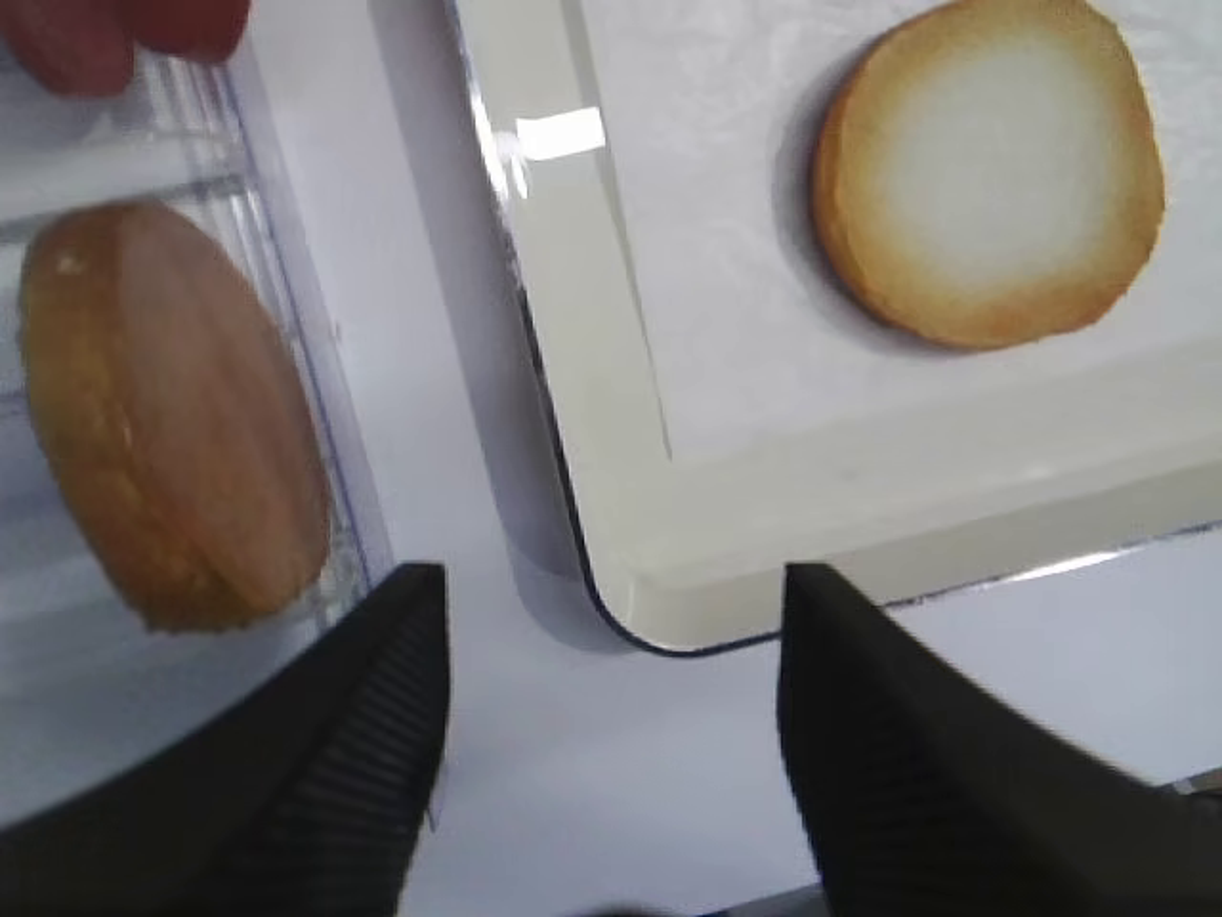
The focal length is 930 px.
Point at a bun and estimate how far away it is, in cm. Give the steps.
Location: (990, 201)
Endpoints: (816, 174), (1161, 174)
Apparent size = 1161 - 816 = 345 px
True size: about 9.5 cm
Depth = focal length * true size / apparent size = 930 * 9.5 / 345 = 25.6 cm
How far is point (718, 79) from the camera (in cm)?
26.0
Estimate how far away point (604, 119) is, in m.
0.26
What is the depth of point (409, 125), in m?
0.26
